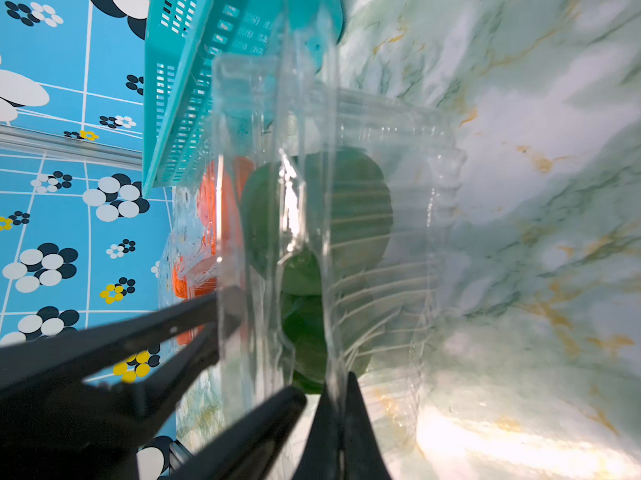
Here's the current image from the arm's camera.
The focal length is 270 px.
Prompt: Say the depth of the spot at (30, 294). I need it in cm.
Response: The spot at (30, 294) sits about 61.9 cm away.

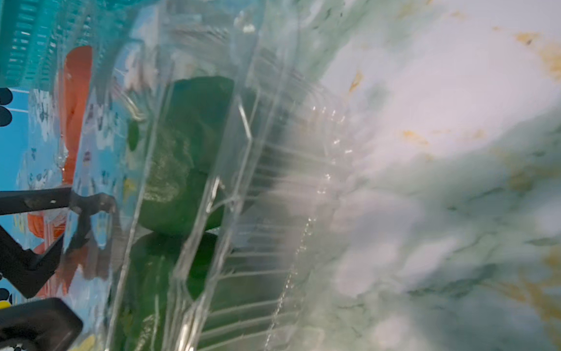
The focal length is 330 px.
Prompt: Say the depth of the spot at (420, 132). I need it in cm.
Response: The spot at (420, 132) sits about 11.8 cm away.

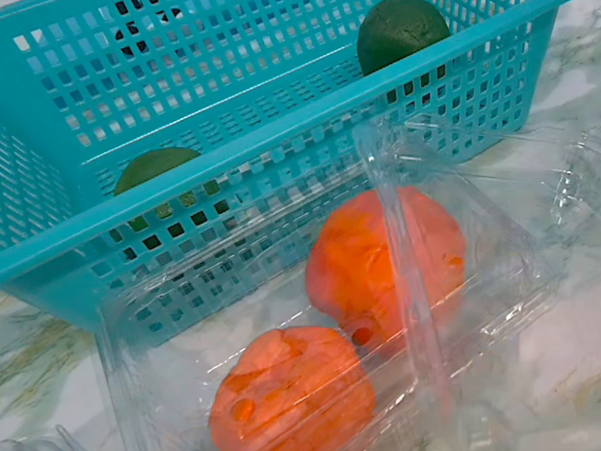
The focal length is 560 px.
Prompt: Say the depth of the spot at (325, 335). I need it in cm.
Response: The spot at (325, 335) sits about 25.9 cm away.

